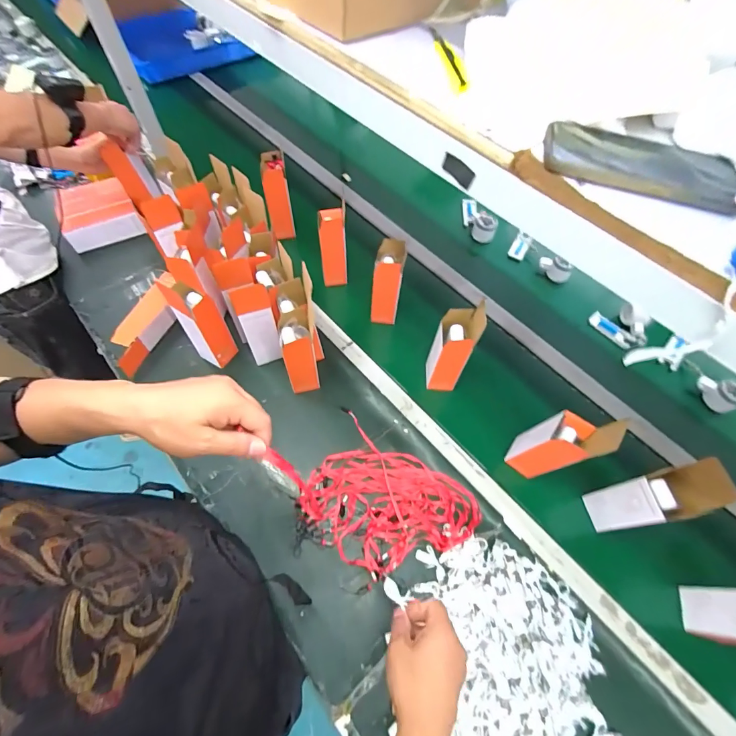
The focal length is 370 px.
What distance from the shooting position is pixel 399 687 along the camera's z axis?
0.370 m

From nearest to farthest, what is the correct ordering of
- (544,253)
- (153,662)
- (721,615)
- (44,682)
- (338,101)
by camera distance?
(44,682), (153,662), (338,101), (721,615), (544,253)

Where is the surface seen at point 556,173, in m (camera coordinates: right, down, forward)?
(0.155, -0.159, 0.307)

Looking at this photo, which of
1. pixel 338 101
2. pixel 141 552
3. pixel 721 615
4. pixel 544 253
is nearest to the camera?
pixel 141 552

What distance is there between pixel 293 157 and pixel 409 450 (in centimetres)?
110.1

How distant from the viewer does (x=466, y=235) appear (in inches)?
43.09

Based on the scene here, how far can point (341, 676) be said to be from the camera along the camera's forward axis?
57.1cm

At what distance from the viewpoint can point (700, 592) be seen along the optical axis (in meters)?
0.600

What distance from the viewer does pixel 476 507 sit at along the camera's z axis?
2.271 feet

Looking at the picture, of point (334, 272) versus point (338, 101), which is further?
point (334, 272)

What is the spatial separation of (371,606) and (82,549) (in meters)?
0.497

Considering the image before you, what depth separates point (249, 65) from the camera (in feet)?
5.125

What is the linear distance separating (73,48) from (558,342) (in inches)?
94.26

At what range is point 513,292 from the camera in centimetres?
107.5

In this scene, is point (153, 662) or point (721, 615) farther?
point (721, 615)

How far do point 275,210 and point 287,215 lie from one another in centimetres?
3.5

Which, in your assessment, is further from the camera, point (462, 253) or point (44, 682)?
point (462, 253)

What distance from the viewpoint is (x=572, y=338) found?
1.006 meters

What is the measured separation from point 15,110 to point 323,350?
2.226 feet

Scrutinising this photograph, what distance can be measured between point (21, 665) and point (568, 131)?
0.526 meters

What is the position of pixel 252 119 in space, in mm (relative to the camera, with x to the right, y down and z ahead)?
(-430, -923, 1387)

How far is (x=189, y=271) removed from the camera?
0.713 m

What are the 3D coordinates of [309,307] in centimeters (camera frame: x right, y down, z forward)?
(-10.5, -10.8, 66.6)
